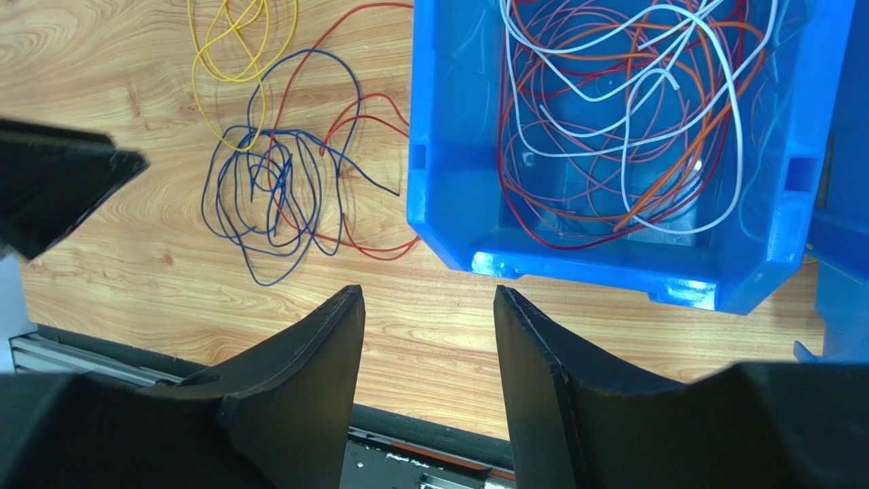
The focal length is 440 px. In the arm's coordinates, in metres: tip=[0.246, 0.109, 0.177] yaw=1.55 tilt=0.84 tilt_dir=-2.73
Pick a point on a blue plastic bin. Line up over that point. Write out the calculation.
Blue plastic bin: pixel (716, 270)
Spot straight below the gripper: (513, 248)
Offset right in the image: about 0.100 m
Offset up in the image: about -0.007 m
Image right, in the arm's axes = (cos(yaw), sin(yaw)) = (cos(1.55), sin(1.55)) = (0.021, 1.000)
Image up, in the arm's axes = (-sin(yaw), cos(yaw)) = (-1.000, 0.021)
Move = offset right * image right + offset up * image up = 0.100 * (0.021, 1.000) + (-0.007) * (-1.000, 0.021) = (0.009, 0.100) m
Target = tip + move = (0.246, 0.109) + (0.009, 0.100) = (0.255, 0.209) m
Distance to move = sqrt(0.009^2 + 0.100^2) = 0.100 m
Lined up before moving (within 0.02 m)? 0.100 >= 0.02, so no
